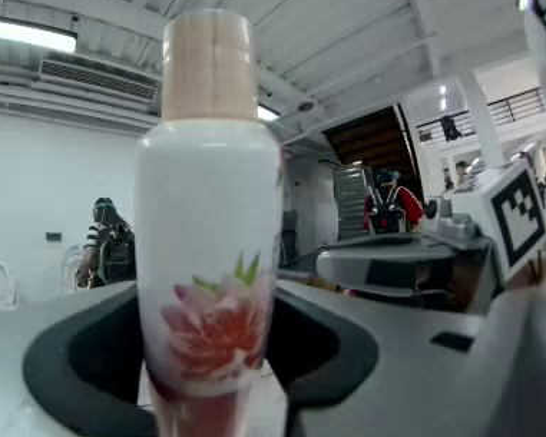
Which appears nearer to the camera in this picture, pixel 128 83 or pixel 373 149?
pixel 128 83

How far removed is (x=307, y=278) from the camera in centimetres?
397.6

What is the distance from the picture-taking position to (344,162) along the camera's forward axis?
15.090 feet

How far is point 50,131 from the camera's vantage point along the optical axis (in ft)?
5.116

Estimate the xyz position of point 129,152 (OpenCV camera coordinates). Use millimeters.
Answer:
(-1935, -870, 2423)

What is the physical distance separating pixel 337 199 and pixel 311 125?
139.5cm

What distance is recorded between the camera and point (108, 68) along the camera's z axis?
4.977ft

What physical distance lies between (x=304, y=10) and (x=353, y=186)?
265.4cm

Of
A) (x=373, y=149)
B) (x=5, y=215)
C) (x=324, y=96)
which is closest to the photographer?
(x=5, y=215)

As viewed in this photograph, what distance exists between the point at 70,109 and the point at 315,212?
586.8cm

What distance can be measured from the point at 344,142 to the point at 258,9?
10.630ft

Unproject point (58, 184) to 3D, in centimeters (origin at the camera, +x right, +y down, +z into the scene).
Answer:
(-246.3, -29.6, 170.0)

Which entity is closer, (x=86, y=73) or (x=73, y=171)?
(x=86, y=73)

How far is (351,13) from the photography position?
1.527m

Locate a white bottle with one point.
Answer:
[208, 239]

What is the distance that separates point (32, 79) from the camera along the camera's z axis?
104.2 centimetres

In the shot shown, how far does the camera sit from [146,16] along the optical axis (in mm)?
1044

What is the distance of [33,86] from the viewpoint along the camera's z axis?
3.431 feet
